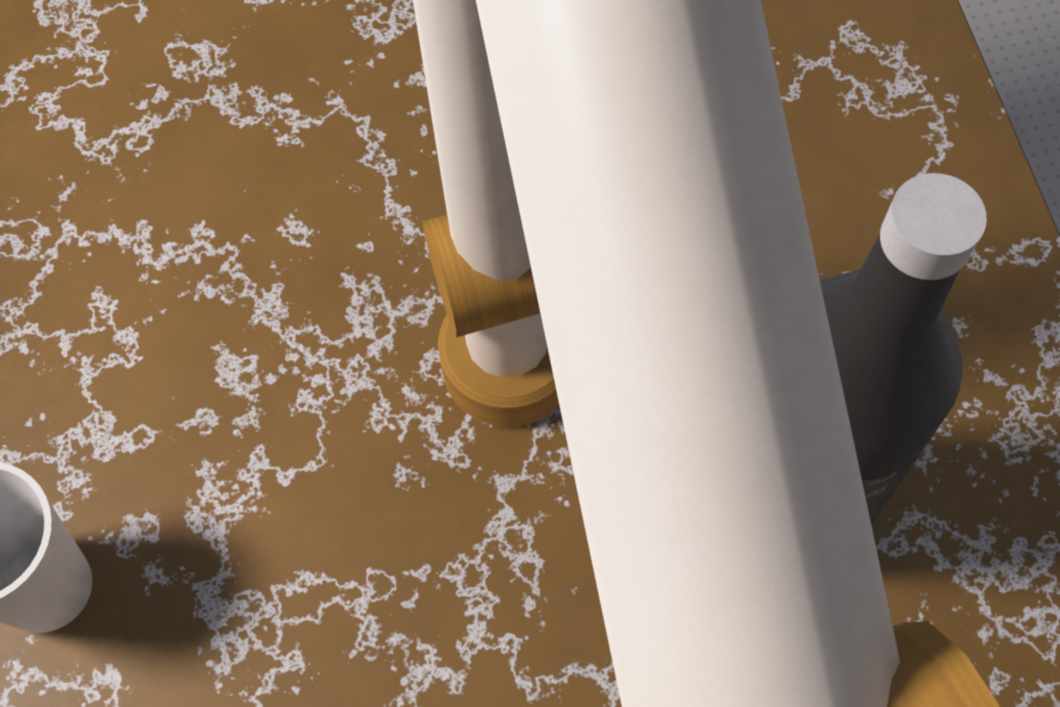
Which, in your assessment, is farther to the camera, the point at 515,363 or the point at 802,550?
the point at 515,363

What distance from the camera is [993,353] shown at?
2.466ft

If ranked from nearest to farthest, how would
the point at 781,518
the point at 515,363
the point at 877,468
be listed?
1. the point at 781,518
2. the point at 877,468
3. the point at 515,363

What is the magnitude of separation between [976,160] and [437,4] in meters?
0.442

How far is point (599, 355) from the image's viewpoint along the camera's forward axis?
0.198 metres

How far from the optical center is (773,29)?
2.759 ft

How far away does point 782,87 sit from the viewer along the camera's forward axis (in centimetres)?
82.4

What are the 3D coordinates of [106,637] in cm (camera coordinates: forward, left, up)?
(69.6, 21.2, -14.2)

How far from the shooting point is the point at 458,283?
0.613 m

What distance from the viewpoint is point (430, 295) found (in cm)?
77.1

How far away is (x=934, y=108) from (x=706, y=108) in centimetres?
66.7

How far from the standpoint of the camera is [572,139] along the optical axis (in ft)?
0.644

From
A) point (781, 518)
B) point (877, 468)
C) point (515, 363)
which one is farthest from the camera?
point (515, 363)

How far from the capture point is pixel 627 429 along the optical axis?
0.196 m

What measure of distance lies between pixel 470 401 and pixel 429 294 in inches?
3.28

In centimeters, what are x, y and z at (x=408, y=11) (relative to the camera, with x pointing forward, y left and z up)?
(85.1, 7.4, 20.9)

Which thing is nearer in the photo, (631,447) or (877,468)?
(631,447)

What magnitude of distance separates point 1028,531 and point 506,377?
278 millimetres

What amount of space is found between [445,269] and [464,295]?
1.4 cm

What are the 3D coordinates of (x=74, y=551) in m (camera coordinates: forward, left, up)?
(0.670, 0.219, -0.096)

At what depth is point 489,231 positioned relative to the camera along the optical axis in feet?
1.907

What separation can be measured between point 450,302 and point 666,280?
16.78 inches

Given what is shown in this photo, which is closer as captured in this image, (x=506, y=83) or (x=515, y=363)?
(x=506, y=83)
